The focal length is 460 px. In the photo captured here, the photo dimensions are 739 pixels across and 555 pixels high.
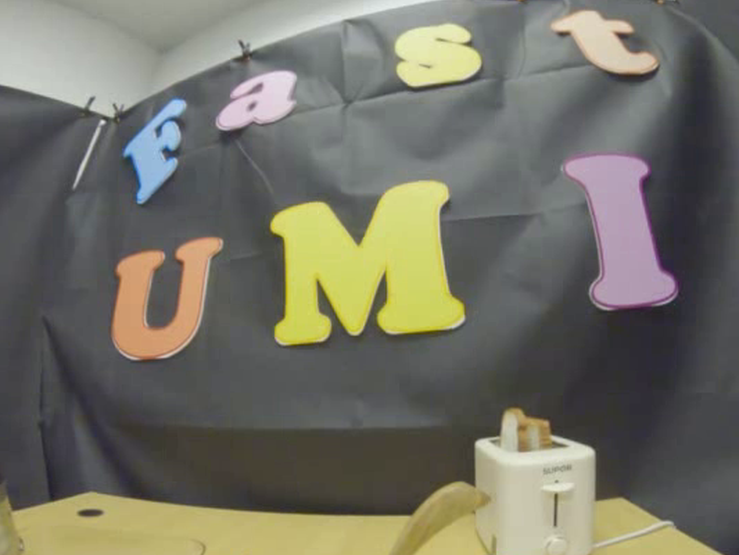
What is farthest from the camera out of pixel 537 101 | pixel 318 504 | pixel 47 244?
pixel 47 244

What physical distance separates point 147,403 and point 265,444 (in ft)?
1.067

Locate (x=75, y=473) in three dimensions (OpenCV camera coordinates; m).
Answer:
(-0.776, 0.517, 0.897)

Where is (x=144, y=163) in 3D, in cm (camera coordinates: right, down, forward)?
(-65.1, -43.7, 122.6)

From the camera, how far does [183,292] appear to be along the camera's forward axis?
3.122 ft

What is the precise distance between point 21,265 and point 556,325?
4.515 feet

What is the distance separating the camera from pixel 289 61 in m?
1.168

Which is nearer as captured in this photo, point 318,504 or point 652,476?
point 652,476

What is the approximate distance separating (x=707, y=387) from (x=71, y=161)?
6.088 ft

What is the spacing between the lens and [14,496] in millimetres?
803

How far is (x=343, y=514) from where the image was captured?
691 millimetres

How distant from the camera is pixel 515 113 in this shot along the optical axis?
82.6 cm

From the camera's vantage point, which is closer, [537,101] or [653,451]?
[653,451]

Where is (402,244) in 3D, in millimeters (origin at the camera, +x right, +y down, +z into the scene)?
(58, -67, 796)

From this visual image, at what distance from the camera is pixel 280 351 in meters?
0.810

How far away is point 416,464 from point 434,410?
0.107 meters

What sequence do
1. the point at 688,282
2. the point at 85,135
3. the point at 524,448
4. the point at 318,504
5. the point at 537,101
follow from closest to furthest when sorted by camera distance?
1. the point at 524,448
2. the point at 688,282
3. the point at 318,504
4. the point at 537,101
5. the point at 85,135

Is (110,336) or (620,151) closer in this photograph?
(620,151)

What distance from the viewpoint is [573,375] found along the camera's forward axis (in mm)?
648

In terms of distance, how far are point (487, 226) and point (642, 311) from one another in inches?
11.68

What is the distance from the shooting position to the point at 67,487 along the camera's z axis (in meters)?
0.880

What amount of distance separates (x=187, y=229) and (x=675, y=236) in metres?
1.002

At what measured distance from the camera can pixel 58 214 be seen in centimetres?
122.2
